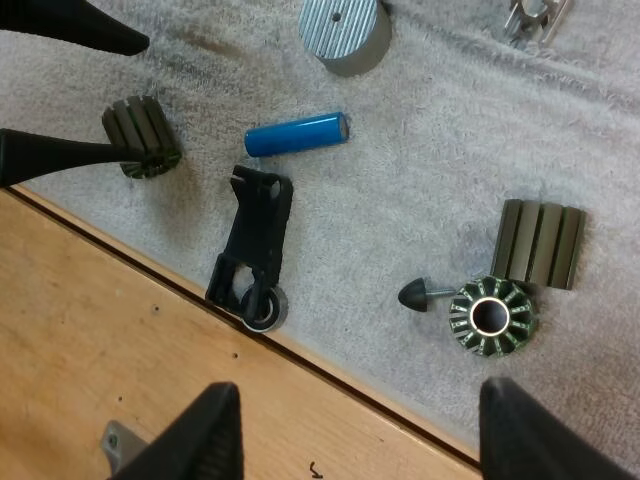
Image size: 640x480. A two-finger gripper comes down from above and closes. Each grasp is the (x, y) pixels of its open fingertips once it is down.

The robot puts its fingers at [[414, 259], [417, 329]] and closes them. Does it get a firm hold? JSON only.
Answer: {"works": true}

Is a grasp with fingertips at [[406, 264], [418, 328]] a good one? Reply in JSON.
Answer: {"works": true}

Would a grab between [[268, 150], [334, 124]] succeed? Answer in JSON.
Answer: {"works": false, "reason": "too_narrow"}

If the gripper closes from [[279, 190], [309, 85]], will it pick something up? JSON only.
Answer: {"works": false, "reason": "blocked"}

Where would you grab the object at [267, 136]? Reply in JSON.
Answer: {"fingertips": [[297, 107], [301, 168]]}

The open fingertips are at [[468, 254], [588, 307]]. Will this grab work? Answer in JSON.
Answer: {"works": true}

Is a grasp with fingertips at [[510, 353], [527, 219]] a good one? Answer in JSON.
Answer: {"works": false, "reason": "finger_hits_object"}

